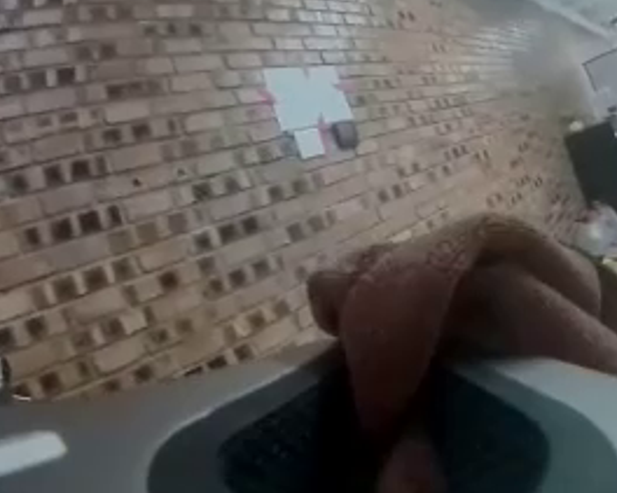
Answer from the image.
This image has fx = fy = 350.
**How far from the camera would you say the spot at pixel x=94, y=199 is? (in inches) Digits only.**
31.7

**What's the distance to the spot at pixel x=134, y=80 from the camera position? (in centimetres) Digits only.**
85.4

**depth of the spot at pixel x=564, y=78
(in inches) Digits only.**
98.5

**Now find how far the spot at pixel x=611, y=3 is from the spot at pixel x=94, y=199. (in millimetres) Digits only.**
5440

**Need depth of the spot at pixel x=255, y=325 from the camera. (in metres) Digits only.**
0.967

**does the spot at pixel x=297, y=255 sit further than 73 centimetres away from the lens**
Yep.

